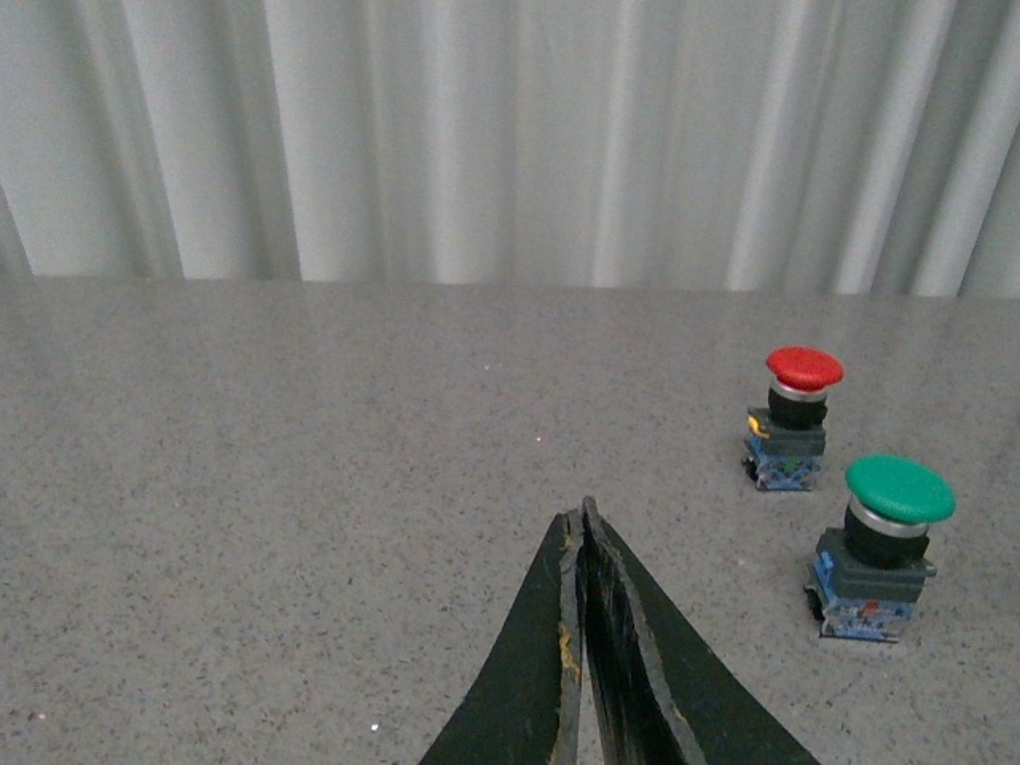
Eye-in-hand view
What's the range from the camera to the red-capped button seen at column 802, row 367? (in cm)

roughly 33 cm

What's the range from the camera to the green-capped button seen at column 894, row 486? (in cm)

roughly 24 cm

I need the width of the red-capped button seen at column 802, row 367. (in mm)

roughly 36 mm

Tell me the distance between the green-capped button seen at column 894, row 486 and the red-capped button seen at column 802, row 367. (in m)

roughly 0.10 m

